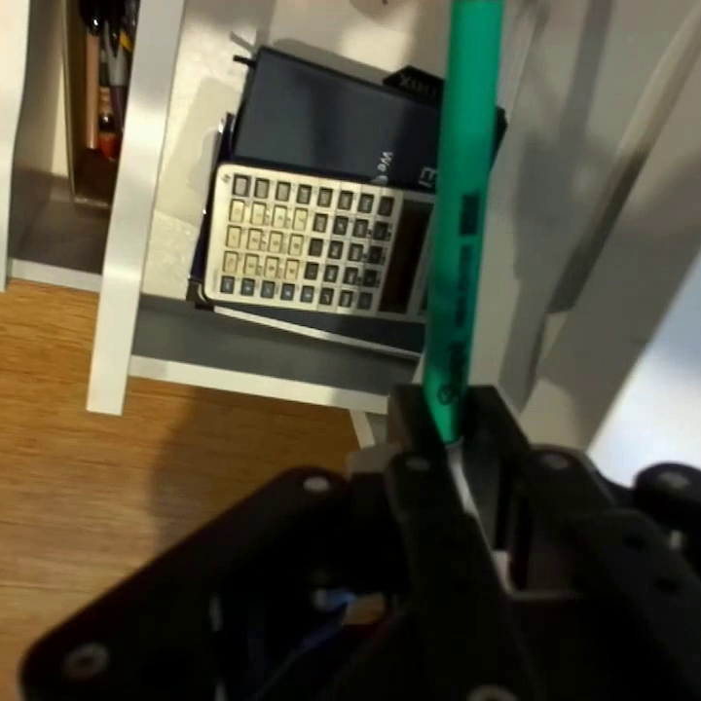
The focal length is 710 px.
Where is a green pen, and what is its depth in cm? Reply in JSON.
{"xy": [466, 175], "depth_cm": 13.8}
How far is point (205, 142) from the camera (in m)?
0.37
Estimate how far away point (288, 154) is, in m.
0.35
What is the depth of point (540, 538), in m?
0.12
